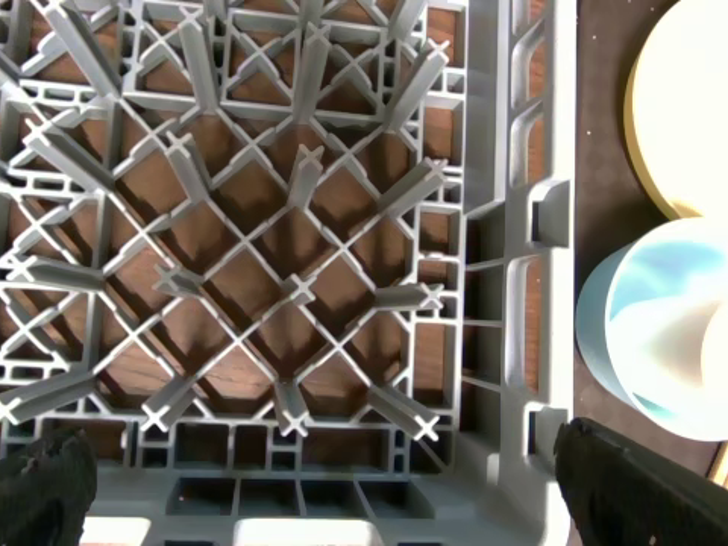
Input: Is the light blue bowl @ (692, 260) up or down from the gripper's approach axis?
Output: down
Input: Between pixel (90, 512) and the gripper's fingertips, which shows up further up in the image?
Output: the gripper's fingertips
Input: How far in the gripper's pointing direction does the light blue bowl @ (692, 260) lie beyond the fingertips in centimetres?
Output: 19.4
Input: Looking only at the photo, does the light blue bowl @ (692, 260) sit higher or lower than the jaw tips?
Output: higher
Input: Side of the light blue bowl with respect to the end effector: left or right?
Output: right
